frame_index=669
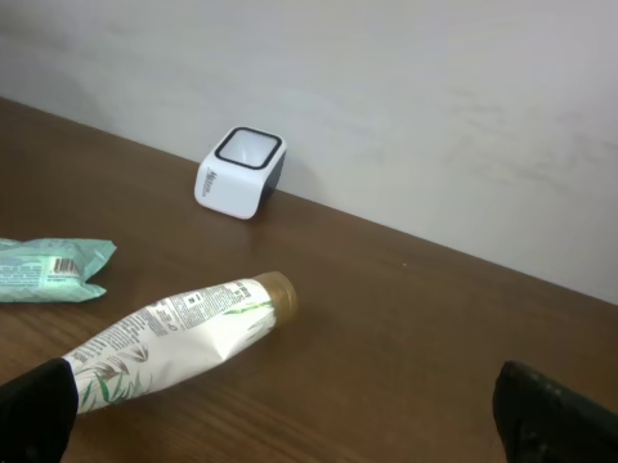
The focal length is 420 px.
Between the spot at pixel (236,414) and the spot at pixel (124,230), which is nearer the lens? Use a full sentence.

Of the spot at pixel (124,230) and the spot at pixel (236,414), the lower depth value goes to the spot at pixel (236,414).

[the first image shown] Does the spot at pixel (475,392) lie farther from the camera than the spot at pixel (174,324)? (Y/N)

Y

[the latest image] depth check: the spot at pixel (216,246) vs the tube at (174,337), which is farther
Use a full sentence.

Comparing the spot at pixel (216,246) with the tube at (174,337), the object at greater depth is the spot at pixel (216,246).

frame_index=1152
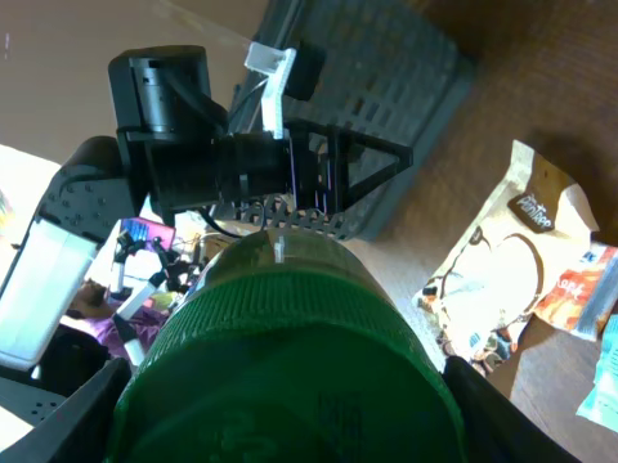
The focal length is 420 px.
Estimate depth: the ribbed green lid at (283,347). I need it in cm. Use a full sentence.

The camera is separated from the ribbed green lid at (283,347) by 7.4cm.

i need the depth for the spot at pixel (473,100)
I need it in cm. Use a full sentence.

From the lens, the spot at pixel (473,100) is about 59.8cm away.

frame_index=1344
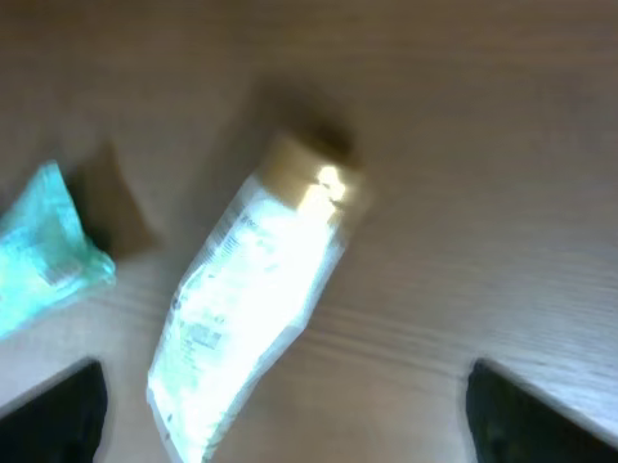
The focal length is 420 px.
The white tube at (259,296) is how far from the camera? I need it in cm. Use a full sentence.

The camera sees the white tube at (259,296) at a depth of 20.8cm.

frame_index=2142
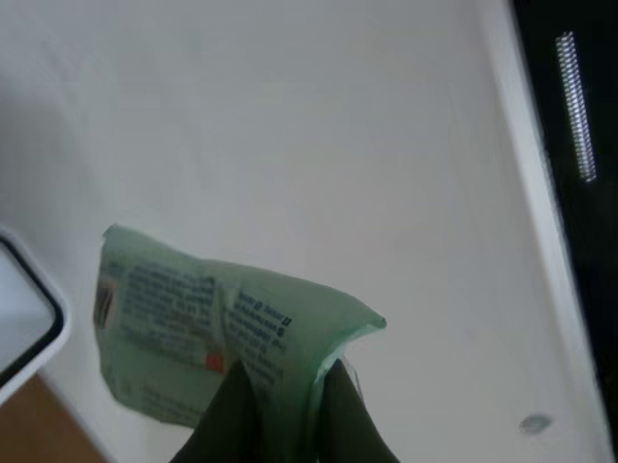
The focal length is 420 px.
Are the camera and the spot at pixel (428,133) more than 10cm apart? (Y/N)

Y

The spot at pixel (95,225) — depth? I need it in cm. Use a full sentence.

From the viewpoint of this photo, the spot at pixel (95,225) is 26.5cm away.

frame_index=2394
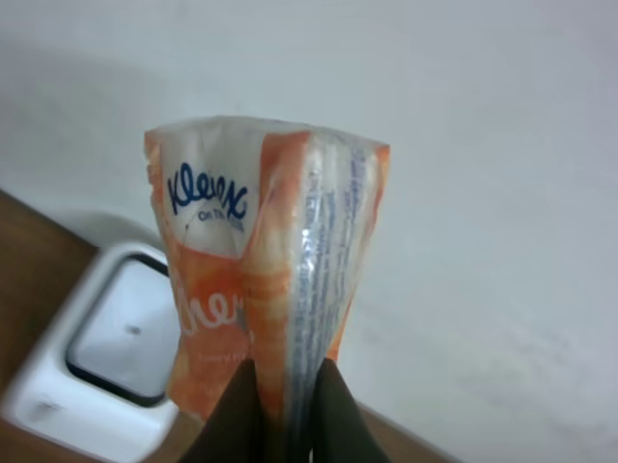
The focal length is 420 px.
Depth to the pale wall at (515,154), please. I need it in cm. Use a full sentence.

In camera coordinates, the pale wall at (515,154) has a depth of 22.5cm.

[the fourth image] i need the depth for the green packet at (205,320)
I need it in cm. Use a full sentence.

Measured from the camera, the green packet at (205,320) is 9.7cm away.

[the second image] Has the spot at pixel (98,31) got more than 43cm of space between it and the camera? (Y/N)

Y

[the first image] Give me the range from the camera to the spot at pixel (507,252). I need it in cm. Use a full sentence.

The distance between the lens and the spot at pixel (507,252) is 60.9cm.

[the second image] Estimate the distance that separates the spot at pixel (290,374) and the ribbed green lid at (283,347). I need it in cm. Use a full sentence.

A straight line from the spot at pixel (290,374) to the ribbed green lid at (283,347) would be 0.5cm long.

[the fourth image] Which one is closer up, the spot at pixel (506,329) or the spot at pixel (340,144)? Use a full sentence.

When the spot at pixel (506,329) and the spot at pixel (340,144) are compared by distance to the camera, the closer is the spot at pixel (340,144).

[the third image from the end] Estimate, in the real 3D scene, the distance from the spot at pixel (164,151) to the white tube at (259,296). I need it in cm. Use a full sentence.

Between the spot at pixel (164,151) and the white tube at (259,296), the distance is 10.9cm.

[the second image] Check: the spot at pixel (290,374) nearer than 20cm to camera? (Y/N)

Y

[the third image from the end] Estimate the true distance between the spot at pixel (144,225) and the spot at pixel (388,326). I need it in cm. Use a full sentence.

The vector from the spot at pixel (144,225) to the spot at pixel (388,326) has a length of 16.3cm.

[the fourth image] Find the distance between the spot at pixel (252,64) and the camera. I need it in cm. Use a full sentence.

The camera is separated from the spot at pixel (252,64) by 22.4cm.

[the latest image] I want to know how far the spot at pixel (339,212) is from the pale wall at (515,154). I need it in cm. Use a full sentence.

The actual distance between the spot at pixel (339,212) and the pale wall at (515,154) is close to 18.4cm.

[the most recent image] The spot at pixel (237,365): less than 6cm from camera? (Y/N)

N

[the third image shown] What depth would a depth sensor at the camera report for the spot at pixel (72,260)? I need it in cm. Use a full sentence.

The camera is separated from the spot at pixel (72,260) by 24.6cm.

